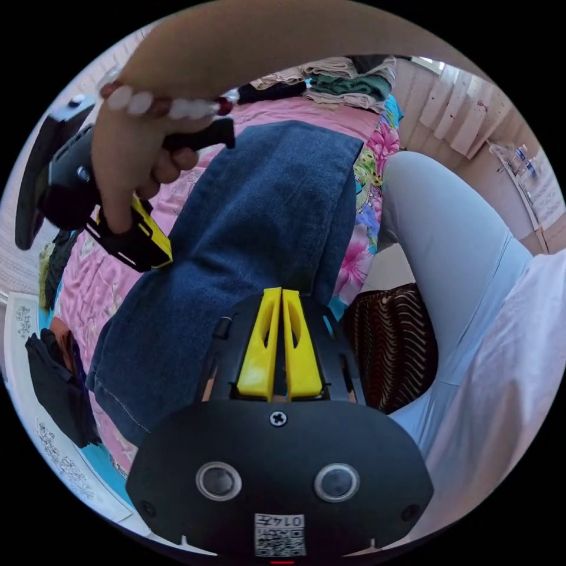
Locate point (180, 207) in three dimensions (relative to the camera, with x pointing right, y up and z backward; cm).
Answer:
(-23.3, 18.2, -29.9)

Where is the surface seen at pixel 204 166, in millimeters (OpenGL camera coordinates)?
(-200, 304, -316)

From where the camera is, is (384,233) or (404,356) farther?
(384,233)

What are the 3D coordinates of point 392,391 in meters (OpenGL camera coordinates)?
(0.254, -0.241, -0.303)

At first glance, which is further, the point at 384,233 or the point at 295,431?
the point at 384,233

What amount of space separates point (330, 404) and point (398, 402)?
387 millimetres

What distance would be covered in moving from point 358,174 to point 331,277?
0.915 ft

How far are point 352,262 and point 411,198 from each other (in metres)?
0.209

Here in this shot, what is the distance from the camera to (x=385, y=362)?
350 millimetres

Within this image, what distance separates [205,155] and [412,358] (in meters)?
0.694

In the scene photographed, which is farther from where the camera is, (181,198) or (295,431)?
(181,198)

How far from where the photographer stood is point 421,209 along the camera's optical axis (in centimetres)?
24.8

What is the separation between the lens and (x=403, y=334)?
0.295 metres

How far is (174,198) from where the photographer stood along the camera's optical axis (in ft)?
1.009

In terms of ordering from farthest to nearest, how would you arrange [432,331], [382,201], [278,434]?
[382,201] > [432,331] > [278,434]

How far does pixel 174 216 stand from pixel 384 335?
561 mm

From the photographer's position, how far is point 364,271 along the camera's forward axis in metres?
0.306

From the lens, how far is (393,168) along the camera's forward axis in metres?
0.314

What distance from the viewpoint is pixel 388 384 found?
1.069 feet

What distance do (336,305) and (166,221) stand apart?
0.395m

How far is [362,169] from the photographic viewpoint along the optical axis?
12.23 inches

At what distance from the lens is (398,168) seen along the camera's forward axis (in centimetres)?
29.9

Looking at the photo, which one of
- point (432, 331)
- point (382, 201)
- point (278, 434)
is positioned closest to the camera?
point (278, 434)
